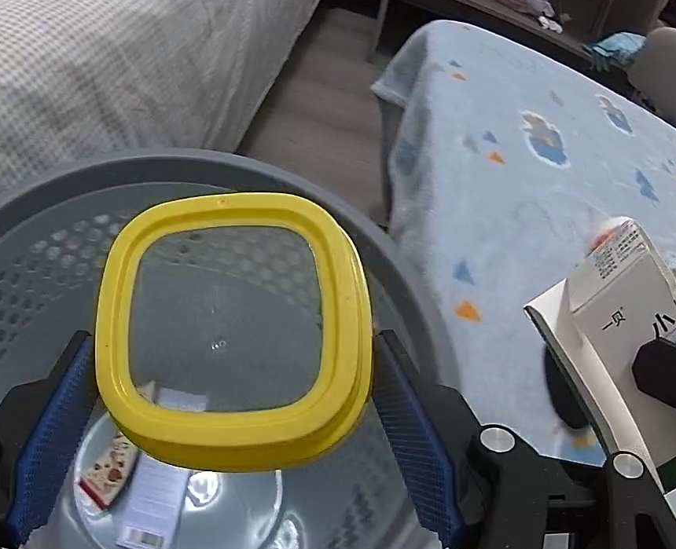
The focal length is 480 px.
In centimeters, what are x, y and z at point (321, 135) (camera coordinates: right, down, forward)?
(-3.2, -30.5, 103.8)

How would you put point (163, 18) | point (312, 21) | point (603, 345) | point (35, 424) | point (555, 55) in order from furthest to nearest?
point (312, 21)
point (555, 55)
point (163, 18)
point (603, 345)
point (35, 424)

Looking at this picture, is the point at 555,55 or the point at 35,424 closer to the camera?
the point at 35,424

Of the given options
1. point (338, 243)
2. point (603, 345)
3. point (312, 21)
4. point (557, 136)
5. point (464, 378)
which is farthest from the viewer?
point (312, 21)

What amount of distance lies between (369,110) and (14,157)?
1.016m

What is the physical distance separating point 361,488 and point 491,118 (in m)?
0.348

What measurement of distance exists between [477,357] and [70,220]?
0.245 meters

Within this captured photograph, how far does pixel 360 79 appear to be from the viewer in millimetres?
1241

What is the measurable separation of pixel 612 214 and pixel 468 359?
0.828 feet

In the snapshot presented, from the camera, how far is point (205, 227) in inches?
4.56

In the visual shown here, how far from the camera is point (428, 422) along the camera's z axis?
0.087 metres

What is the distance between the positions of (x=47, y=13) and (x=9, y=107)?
0.092m

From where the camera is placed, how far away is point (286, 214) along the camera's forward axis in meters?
0.114

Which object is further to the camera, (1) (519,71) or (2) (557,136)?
(1) (519,71)

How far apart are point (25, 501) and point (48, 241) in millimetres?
225

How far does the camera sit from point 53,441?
75mm

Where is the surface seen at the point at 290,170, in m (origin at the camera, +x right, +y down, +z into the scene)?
(-0.092, -0.207, 0.944)

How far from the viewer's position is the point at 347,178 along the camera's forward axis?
3.207ft

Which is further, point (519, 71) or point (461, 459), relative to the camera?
point (519, 71)

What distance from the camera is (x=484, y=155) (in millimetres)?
386

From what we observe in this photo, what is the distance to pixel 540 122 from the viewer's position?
1.516 ft

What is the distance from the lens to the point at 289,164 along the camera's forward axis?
3.118ft

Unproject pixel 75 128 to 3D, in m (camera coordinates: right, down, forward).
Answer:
(-0.180, -0.101, 0.288)
